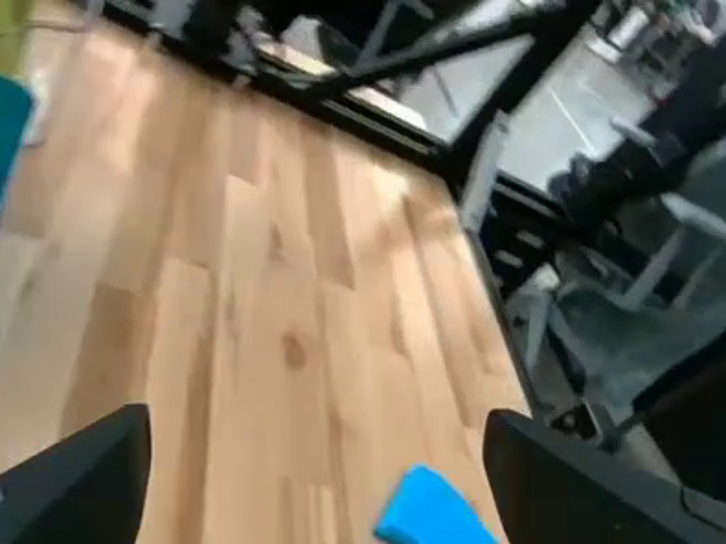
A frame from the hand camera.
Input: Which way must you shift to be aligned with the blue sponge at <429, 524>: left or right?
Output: Looks like right.
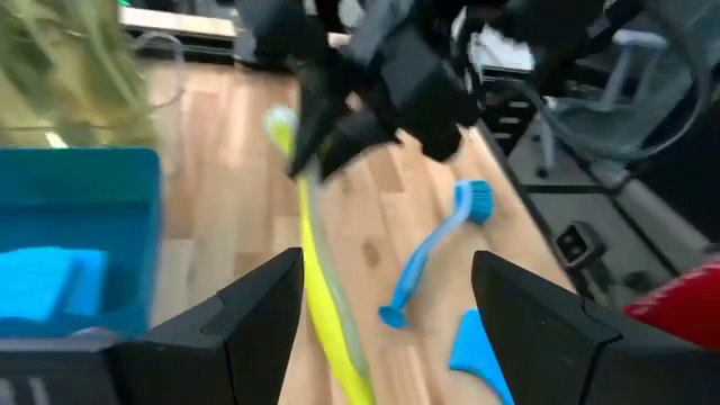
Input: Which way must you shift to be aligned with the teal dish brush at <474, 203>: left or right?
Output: Looks like right.
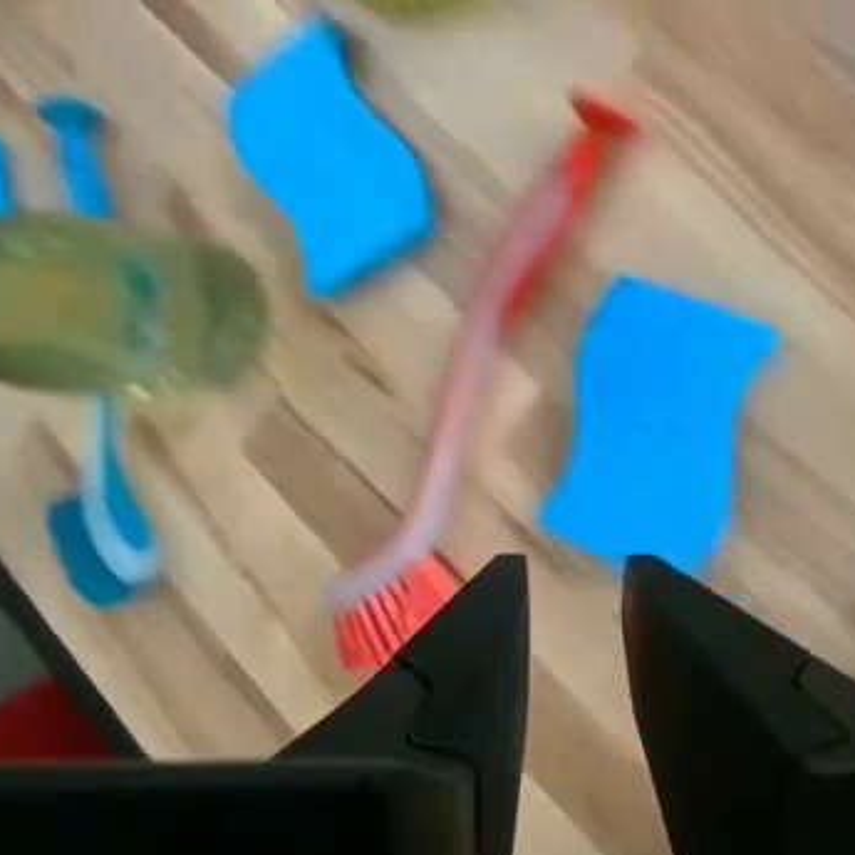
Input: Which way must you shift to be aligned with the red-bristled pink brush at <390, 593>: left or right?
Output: Looks like left.
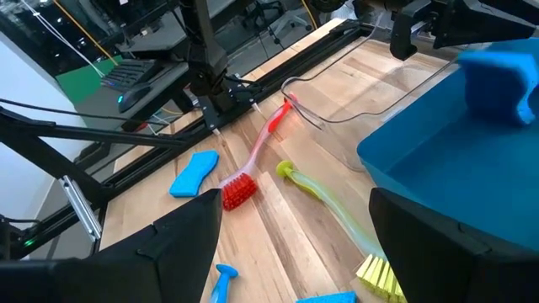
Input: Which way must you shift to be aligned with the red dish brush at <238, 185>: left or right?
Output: Looks like left.
